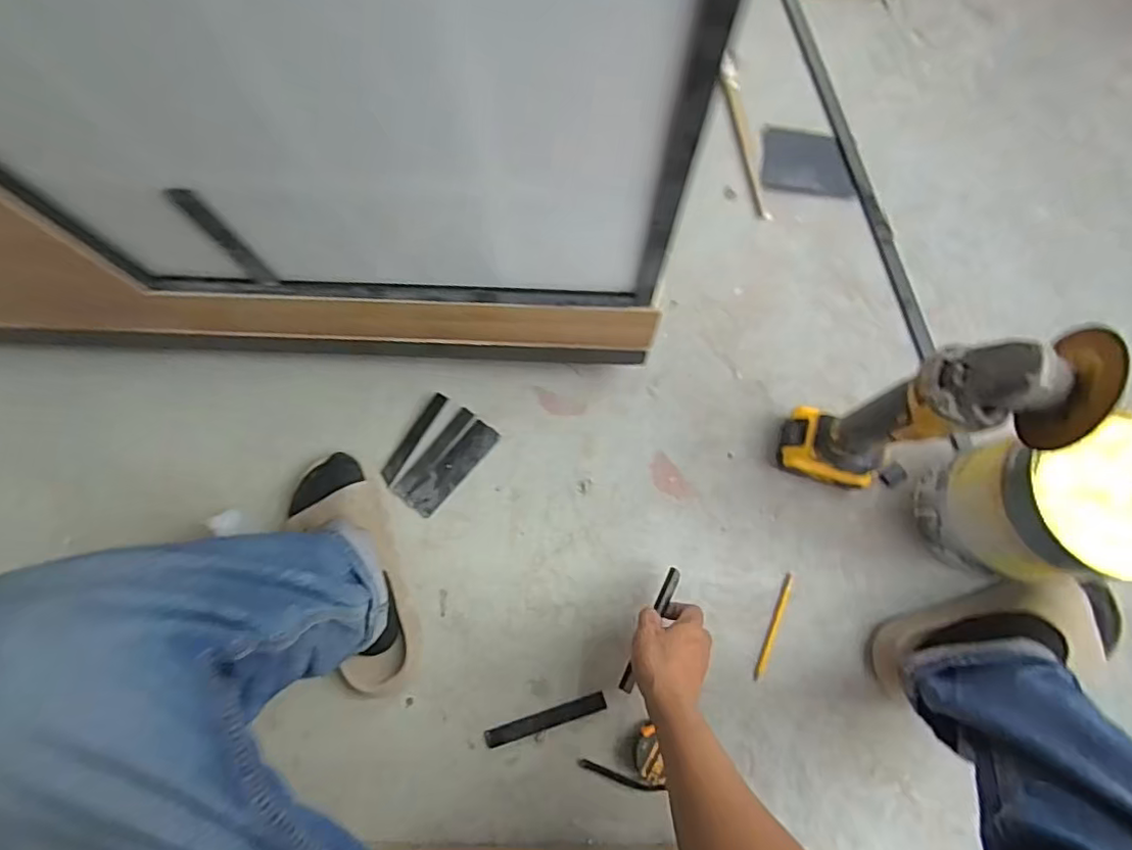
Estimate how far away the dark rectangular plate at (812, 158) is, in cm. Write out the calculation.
Edge pixels: (760, 170), (851, 181)
Real size parallel to the image plane ≈ 13.7 cm
Size in pixels = √((851 - 760)² + (181 - 170)²) = 92 px
Focal length ≈ 590 px
Distance = focal length × real size / size in pixels = 590 × 13.7 / 92 = 87.9 cm
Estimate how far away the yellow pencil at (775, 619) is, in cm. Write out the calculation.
Edge pixels: (791, 573), (756, 680)
Real size parallel to the image plane ≈ 13.8 cm
Size in pixels = √((791 - 756)² + (680 - 573)²) = 113 px
Distance = focal length × real size / size in pixels = 590 × 13.8 / 113 = 72.1 cm
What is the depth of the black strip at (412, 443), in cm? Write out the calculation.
Edge pixels: (441, 394), (384, 480)
Real size parallel to the image plane ≈ 13.9 cm
Size in pixels = √((441 - 384)² + (480 - 394)²) = 103 px
Distance = focal length × real size / size in pixels = 590 × 13.9 / 103 = 79.6 cm
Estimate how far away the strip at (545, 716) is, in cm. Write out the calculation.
Edge pixels: (484, 742), (605, 699)
Real size parallel to the image plane ≈ 15.2 cm
Size in pixels = √((605 - 484)² + (742 - 699)²) = 128 px
Distance = focal length × real size / size in pixels = 590 × 15.2 / 128 = 70.1 cm
